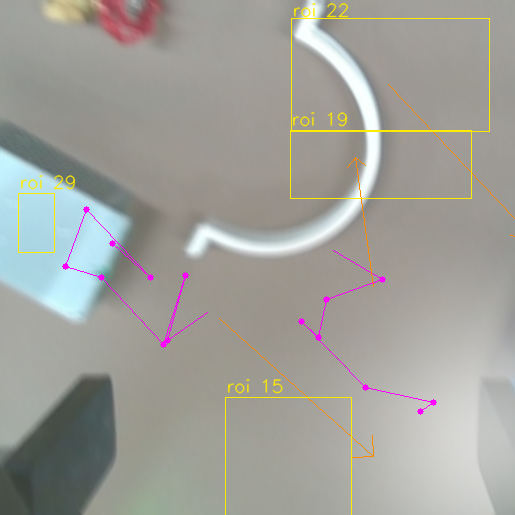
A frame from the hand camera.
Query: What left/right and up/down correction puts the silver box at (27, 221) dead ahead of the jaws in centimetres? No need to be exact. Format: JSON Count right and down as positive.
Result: {"right_cm": -20, "down_cm": -1}
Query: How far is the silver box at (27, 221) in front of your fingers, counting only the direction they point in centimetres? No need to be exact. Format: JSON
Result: {"answer_cm": 27}
